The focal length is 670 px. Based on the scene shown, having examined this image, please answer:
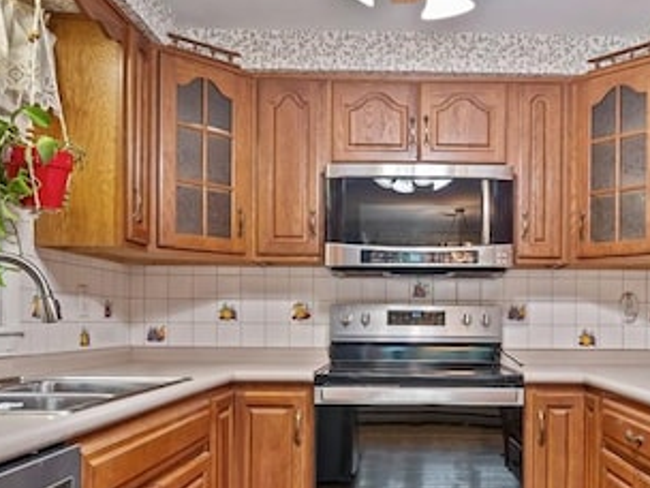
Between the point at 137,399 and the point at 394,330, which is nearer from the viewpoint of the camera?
the point at 137,399

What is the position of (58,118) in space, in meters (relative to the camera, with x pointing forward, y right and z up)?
(2.33, -0.83, 0.38)

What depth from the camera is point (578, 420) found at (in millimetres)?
2133

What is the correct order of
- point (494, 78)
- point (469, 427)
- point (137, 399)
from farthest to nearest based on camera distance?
point (494, 78) > point (469, 427) > point (137, 399)

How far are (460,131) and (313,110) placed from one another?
582mm

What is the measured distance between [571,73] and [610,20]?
252 mm

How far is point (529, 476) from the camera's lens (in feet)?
7.00

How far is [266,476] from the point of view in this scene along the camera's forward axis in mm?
2243

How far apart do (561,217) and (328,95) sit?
1028mm

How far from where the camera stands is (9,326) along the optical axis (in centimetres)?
216

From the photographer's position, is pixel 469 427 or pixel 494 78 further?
pixel 494 78

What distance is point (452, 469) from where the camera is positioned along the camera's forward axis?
2171 millimetres

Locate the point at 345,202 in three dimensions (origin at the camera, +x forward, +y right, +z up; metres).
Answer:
(2.60, 0.09, 0.15)

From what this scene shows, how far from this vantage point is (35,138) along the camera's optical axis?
7.00ft

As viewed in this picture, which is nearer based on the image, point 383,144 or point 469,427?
point 469,427

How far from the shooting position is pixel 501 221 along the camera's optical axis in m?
2.52

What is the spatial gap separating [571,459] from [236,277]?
1.58m

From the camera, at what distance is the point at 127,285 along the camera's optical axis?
295 cm

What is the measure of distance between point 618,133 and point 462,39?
0.76m

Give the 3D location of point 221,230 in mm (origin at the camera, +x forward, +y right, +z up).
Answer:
(2666, -382, 41)

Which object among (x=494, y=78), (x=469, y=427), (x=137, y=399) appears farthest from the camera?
(x=494, y=78)

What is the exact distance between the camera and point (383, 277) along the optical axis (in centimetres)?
283

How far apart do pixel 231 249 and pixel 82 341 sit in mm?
635
